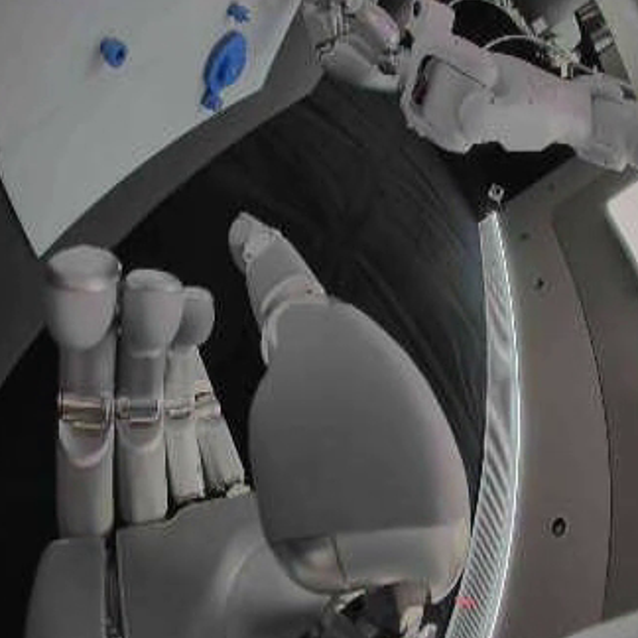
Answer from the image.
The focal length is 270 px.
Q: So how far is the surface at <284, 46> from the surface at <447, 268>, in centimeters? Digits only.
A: 130.6
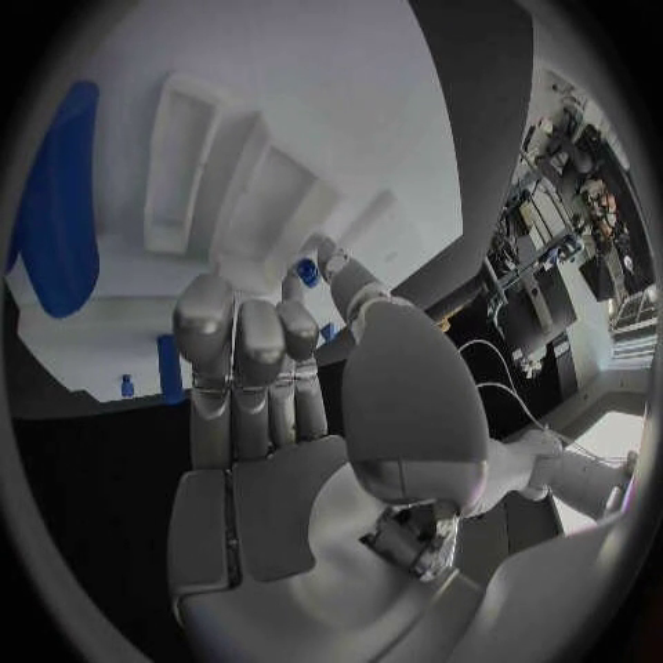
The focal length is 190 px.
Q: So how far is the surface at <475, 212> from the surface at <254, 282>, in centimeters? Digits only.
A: 24.3
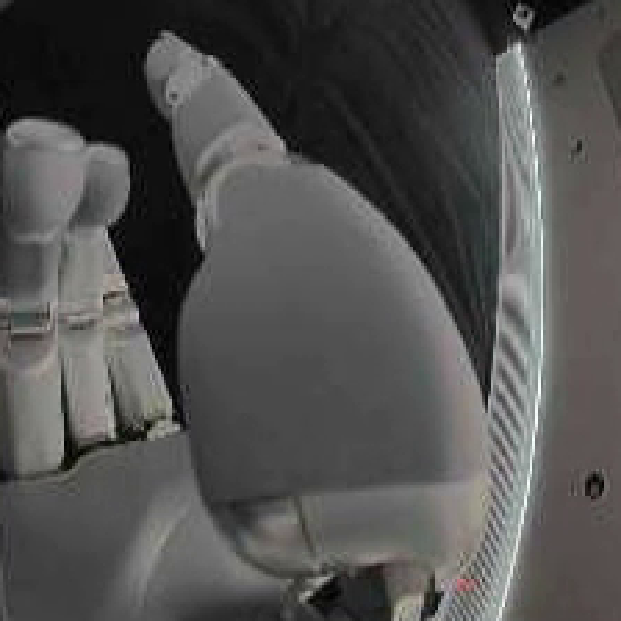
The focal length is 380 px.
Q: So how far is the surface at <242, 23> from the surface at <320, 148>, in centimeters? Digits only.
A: 29.2
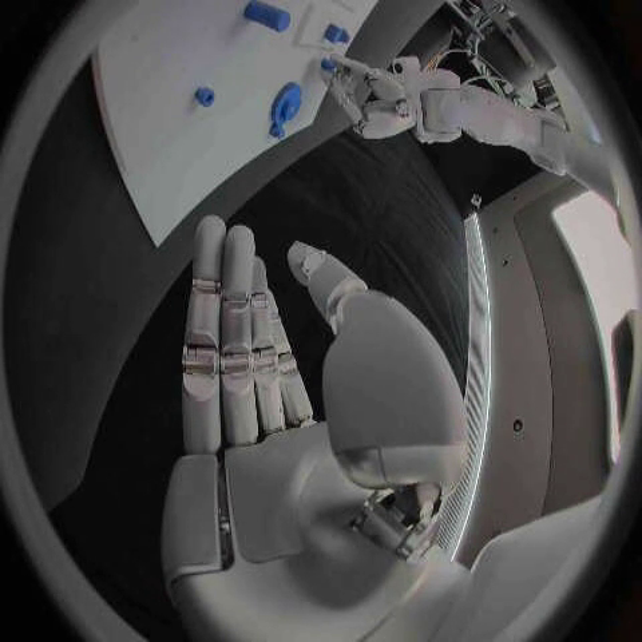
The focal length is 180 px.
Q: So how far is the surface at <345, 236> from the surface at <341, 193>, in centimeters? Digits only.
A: 19.7
